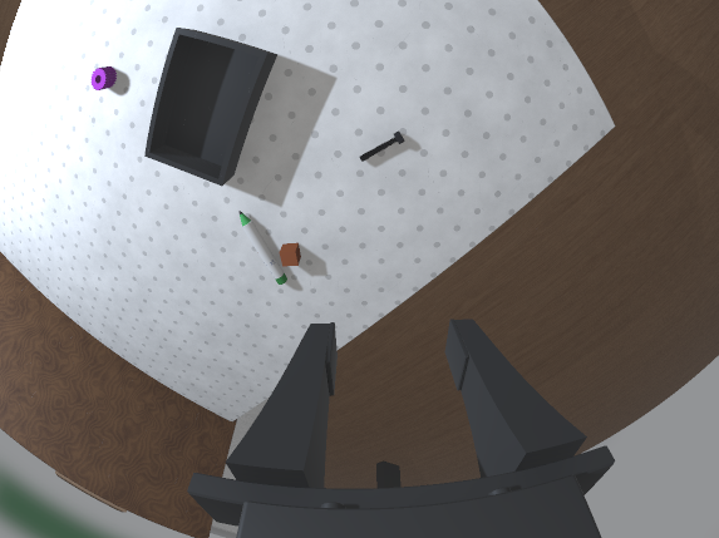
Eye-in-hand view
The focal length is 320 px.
Depth comparison of the marker located at (262,248) and the tray located at (206,103): the farther is the marker.
The z-distance from the camera to the cube located at (290,255) is 41 cm.
The distance from the camera to the bolt located at (383,146) is 35 cm.
Relative to the camera, the spot at pixel (147,517) sits at a depth of 42 cm.
The gear located at (103,78) appears at a camera distance of 27 cm.
From the camera's viewpoint, the farther of the spot at pixel (168,358) and the spot at pixel (617,242) is the spot at pixel (617,242).
The vector from the tray located at (206,103) to the bolt located at (383,146) has a length of 22 cm.
